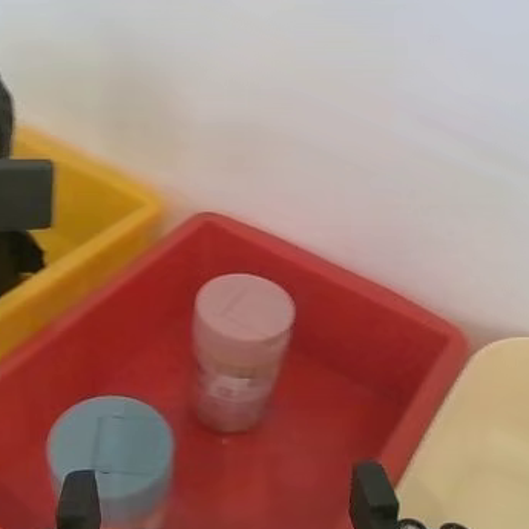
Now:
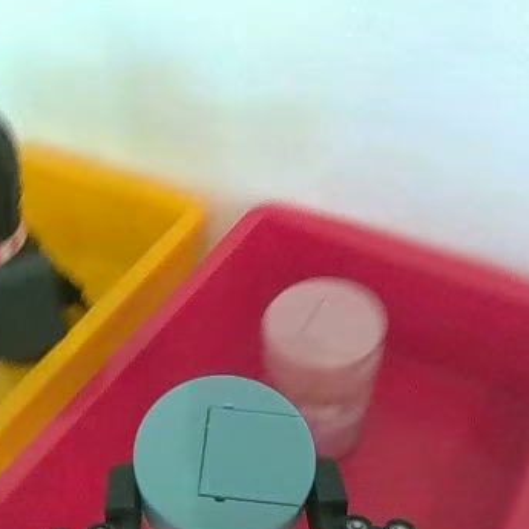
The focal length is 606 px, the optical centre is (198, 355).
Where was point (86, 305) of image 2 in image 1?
[43, 264]
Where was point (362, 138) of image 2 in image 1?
[298, 166]
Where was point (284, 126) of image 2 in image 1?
[236, 145]
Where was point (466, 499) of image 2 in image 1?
[341, 474]
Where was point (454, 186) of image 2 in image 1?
[365, 216]
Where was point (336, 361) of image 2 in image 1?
[249, 333]
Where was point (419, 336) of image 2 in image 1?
[323, 340]
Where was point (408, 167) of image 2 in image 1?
[331, 195]
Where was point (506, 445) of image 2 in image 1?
[380, 437]
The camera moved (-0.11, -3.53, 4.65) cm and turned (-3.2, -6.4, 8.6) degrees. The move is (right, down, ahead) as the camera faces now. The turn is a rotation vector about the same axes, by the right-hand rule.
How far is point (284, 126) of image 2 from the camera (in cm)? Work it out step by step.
Same point in image 1: (236, 145)
Lens distortion: small
Without the rotation = (236, 145) rotated by (3.2, 6.4, -8.6) degrees = (270, 95)
Disparity in y = 95 - 126 = -31 px
Pixels from centre = 95 - 355 = -260 px
Depth = (focal length × move down - pixels from centre × move ahead) / disparity = (606 × (-3.53) - (-260) × 4.65) / (-31) = (-2139.18 - (-1209)) / (-31) = -930.18 / (-31) = 30.0 cm
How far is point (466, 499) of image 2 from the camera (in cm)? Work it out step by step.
Same point in image 1: (341, 474)
Lens distortion: small
Without the rotation = (341, 474) rotated by (3.2, 6.4, -8.6) degrees = (427, 414)
Disparity in y = 414 - 499 = -85 px
Pixels from centre = 414 - 355 = 59 px
Depth = (focal length × move down - pixels from centre × move ahead) / disparity = (606 × (-3.53) - 59 × 4.65) / (-85) = (-2139.18 - 274.35) / (-85) = -2413.53 / (-85) = 28.4 cm
